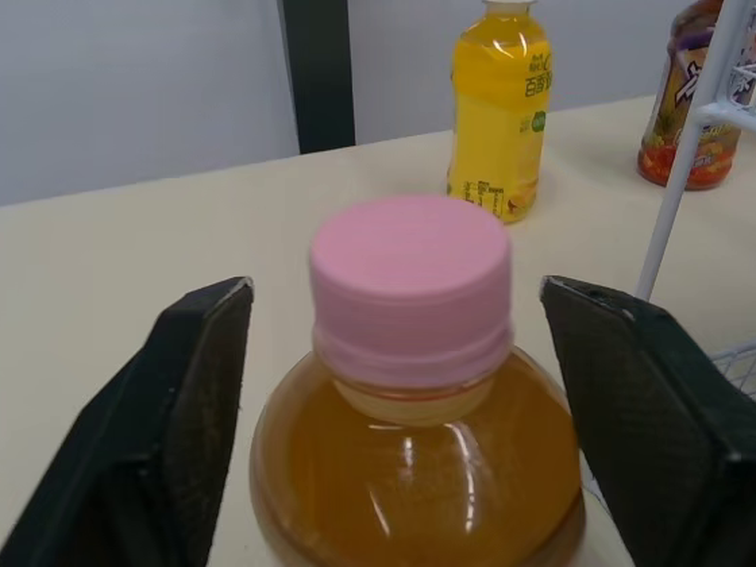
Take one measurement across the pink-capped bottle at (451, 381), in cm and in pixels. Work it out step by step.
True size ≈ 5.0 cm
Endpoints: (282, 381), (551, 381)
Size in pixels = 551 − 282 = 269 px
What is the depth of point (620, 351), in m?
0.074
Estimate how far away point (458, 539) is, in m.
0.079
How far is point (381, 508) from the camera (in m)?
0.079
